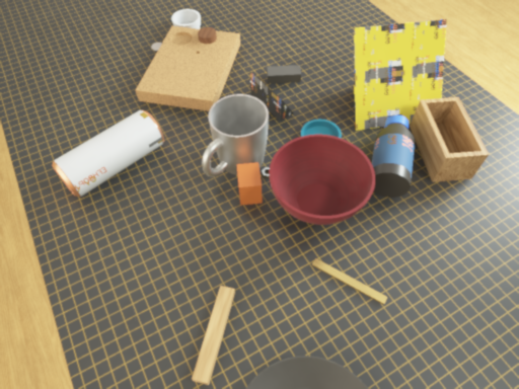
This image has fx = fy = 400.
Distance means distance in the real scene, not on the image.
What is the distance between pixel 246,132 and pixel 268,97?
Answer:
about 0.069 m
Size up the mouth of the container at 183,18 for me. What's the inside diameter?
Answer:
about 0.043 m
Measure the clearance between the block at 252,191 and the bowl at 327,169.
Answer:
about 0.013 m
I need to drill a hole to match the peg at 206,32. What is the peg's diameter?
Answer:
about 0.030 m
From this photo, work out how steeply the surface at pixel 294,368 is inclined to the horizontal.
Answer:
about 31 deg
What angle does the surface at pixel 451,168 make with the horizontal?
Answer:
about 90 deg
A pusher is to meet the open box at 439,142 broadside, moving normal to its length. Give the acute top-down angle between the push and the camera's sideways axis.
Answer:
about 4 deg
